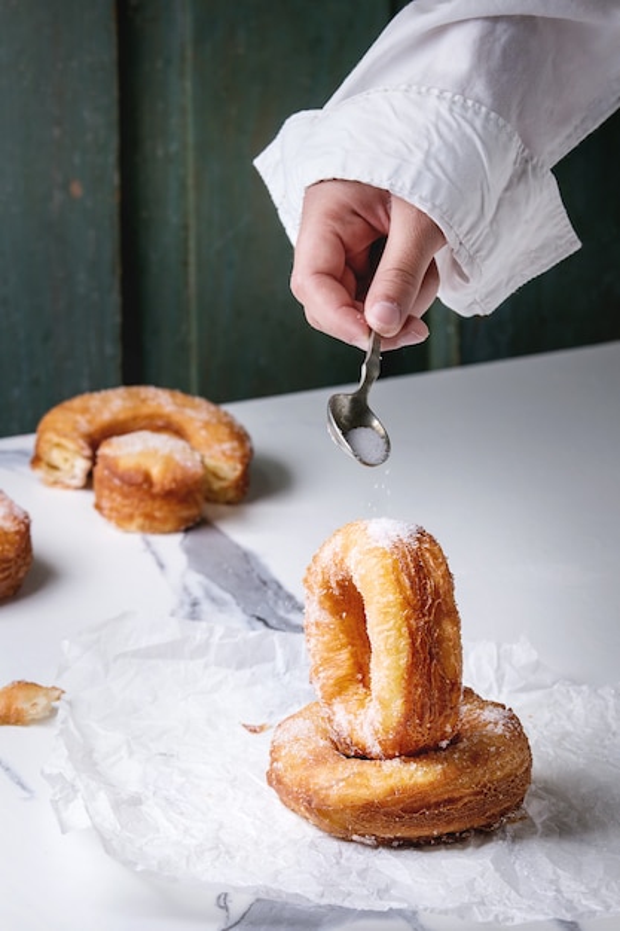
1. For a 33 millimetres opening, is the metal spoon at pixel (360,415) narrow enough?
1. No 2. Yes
2
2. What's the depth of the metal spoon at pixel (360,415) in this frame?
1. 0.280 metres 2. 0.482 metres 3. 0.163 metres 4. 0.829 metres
4
